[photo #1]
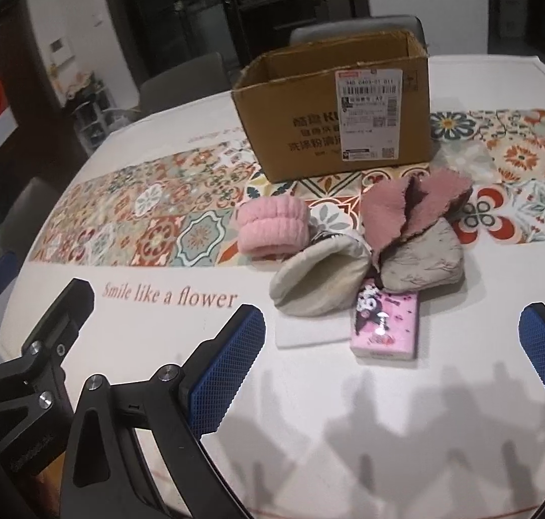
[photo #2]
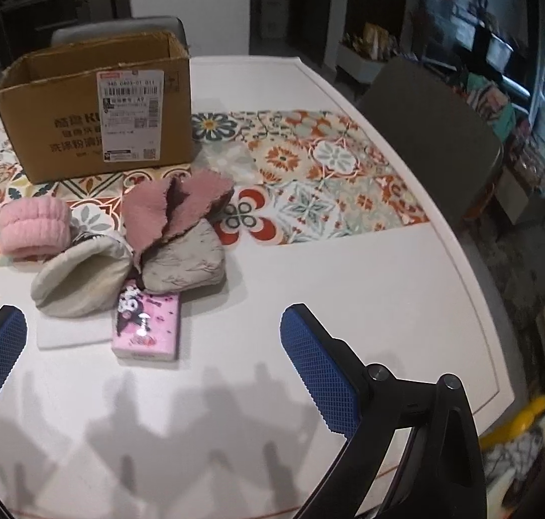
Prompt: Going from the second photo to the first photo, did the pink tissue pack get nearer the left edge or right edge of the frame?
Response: Right edge.

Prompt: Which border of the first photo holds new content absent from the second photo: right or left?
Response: Left.

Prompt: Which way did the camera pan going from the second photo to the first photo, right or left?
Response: Left.

